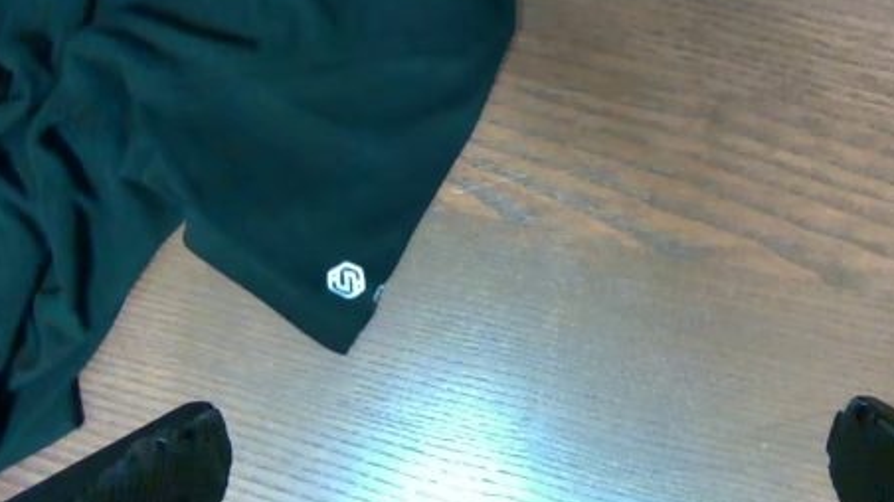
I'm trying to aim at the T-shirt located at (202, 26) — tell me the sideways and up/down shift. Reply in plain English. To aim the arm at the T-shirt located at (202, 26), jog it 6.5 inches left and 0.5 inches up.
Say whether the arm needs to shift left or right to align with the small white logo located at (349, 279). Reply in plain English. To center on the small white logo located at (349, 279), the arm must translate left.
I need the approach-axis distance from the fingertips to the small white logo located at (349, 279). Reply in plain English. Depth-wise, along the approach, the small white logo located at (349, 279) lies in front of the fingers by 7.7 inches.
